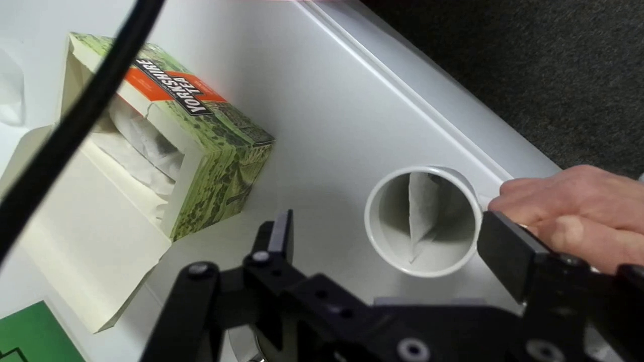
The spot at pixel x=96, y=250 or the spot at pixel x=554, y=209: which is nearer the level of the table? the spot at pixel x=96, y=250
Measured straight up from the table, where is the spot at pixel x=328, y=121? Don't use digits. zero centimetres
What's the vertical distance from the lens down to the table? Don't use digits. thirty-nine centimetres
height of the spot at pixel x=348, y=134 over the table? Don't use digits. zero centimetres
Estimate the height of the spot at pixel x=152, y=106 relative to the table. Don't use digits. thirteen centimetres
